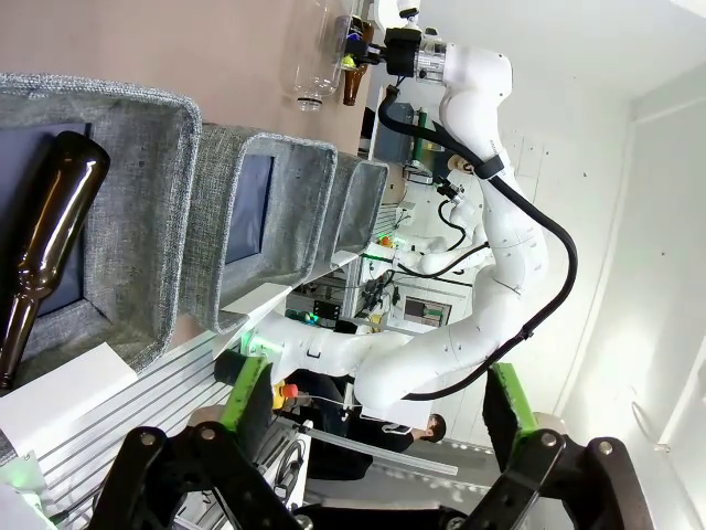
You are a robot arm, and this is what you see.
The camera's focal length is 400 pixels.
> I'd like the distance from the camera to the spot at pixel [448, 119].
The spot at pixel [448, 119] sits about 61.3 centimetres away.
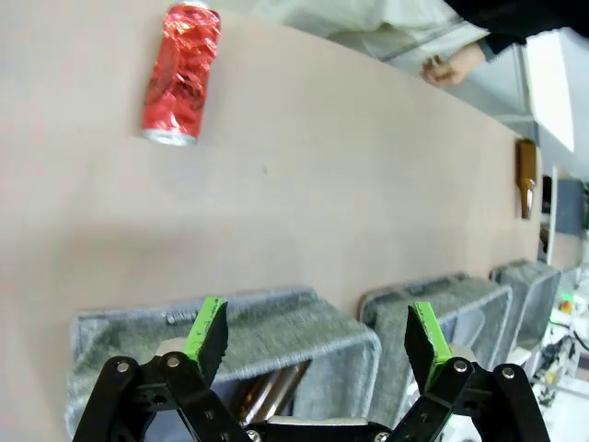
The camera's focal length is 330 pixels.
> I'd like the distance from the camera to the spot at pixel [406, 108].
The spot at pixel [406, 108] sits about 45.3 centimetres away.
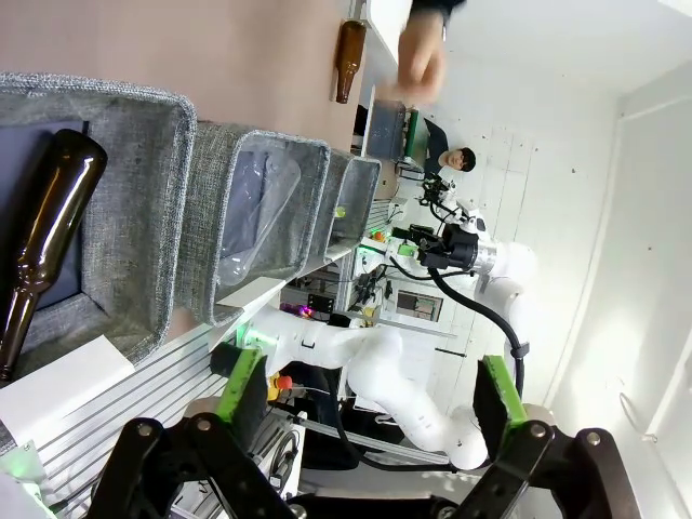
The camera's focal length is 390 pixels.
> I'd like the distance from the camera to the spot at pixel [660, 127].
The spot at pixel [660, 127] sits about 231.8 centimetres away.
